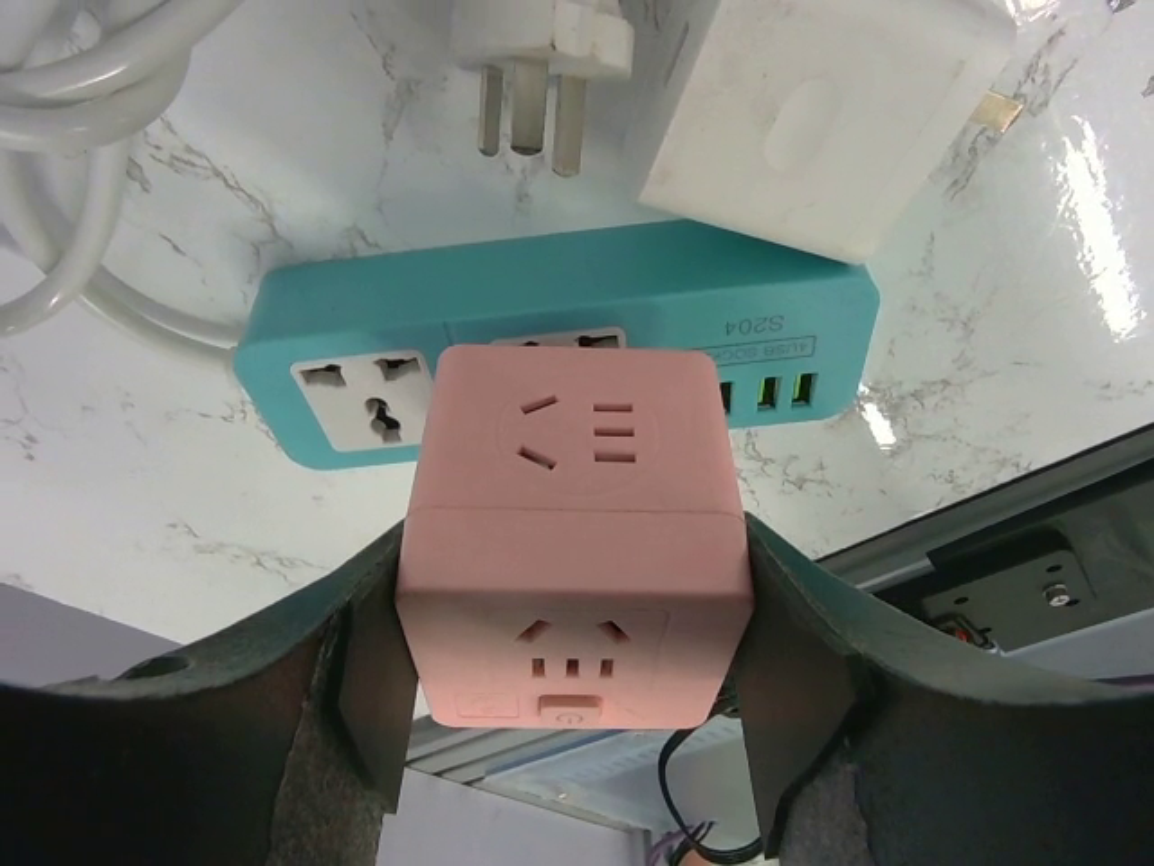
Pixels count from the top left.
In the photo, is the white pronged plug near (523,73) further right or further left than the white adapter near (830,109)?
Left.

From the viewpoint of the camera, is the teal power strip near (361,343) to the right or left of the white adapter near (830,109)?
Left.

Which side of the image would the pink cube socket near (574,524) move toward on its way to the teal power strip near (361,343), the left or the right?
Left.

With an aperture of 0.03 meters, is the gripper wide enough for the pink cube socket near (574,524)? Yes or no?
No.

